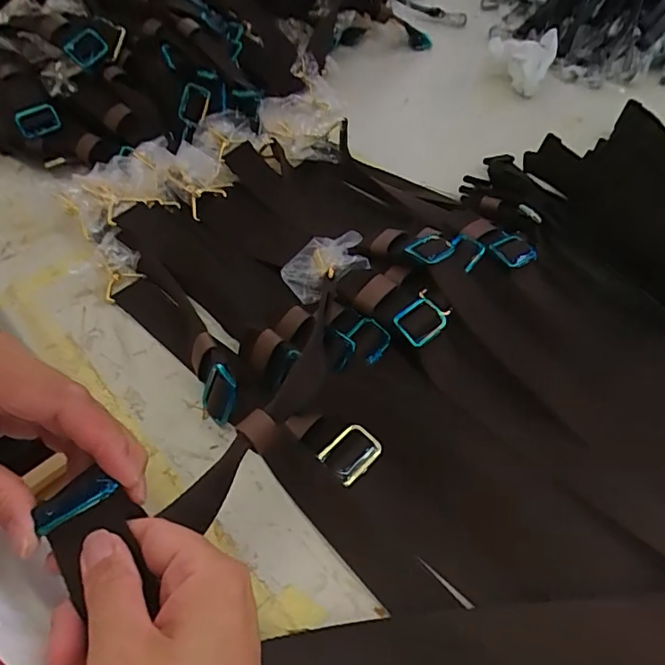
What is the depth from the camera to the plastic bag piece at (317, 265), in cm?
42.7
